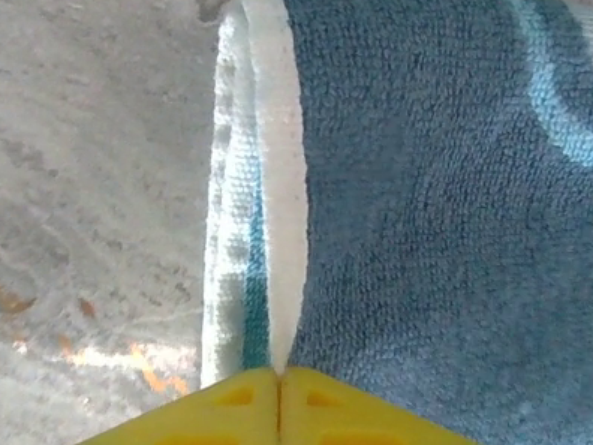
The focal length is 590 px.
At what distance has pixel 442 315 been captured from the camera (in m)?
0.120

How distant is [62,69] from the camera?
0.105 meters

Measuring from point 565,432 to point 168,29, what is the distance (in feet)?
0.394

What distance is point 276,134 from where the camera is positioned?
94 millimetres

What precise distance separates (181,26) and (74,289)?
0.056 m

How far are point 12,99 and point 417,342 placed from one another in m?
0.091

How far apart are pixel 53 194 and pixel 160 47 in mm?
35

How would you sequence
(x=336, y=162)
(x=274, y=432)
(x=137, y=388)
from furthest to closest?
(x=137, y=388)
(x=336, y=162)
(x=274, y=432)

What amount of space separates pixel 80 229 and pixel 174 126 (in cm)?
2.7

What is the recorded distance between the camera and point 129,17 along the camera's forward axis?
106 millimetres

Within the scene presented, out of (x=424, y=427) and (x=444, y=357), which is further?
(x=444, y=357)

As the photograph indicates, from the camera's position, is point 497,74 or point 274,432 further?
point 497,74

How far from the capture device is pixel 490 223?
0.119 meters

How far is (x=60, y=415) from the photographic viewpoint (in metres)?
0.123

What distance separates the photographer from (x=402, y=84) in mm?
105

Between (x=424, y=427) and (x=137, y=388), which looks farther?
(x=137, y=388)

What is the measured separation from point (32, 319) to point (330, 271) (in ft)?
0.197

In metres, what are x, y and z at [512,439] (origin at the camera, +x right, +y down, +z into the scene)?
(0.047, 0.047, 0.132)

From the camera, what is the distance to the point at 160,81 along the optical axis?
11.0 cm

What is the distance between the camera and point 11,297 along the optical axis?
4.48 inches

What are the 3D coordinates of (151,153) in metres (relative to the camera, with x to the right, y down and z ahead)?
(-0.028, -0.014, 0.113)

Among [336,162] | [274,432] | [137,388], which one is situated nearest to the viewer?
[274,432]

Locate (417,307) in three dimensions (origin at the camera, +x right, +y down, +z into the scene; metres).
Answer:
(0.024, 0.017, 0.119)
